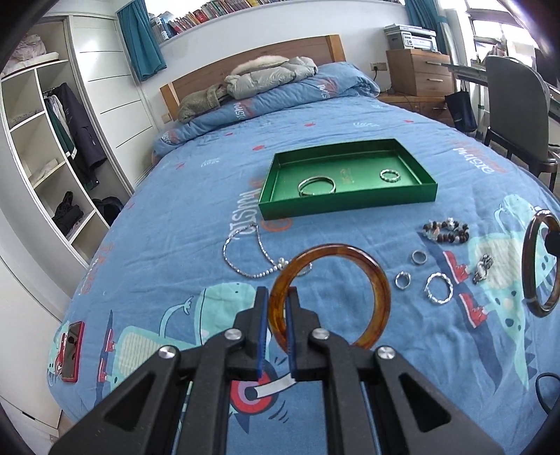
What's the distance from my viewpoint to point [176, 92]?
138.2 centimetres
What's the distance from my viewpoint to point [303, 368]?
6.2 centimetres
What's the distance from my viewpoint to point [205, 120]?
116.3 centimetres
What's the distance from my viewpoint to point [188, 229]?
42.0 centimetres
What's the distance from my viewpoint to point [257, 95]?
112.1 centimetres
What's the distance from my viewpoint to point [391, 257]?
24.2 centimetres
